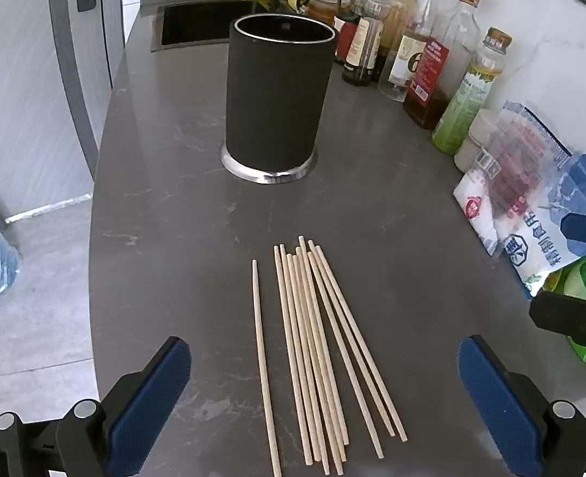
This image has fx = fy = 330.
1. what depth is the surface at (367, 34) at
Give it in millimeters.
Estimated at 474 millimeters.
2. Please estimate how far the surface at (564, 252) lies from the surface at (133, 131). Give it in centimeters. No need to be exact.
~55 centimeters
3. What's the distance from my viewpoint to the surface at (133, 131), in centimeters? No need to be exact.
About 41 centimeters.
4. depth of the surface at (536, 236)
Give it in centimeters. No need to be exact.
Looks like 30 centimeters.
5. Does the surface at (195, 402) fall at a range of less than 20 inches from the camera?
yes
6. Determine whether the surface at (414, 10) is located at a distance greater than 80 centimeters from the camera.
no
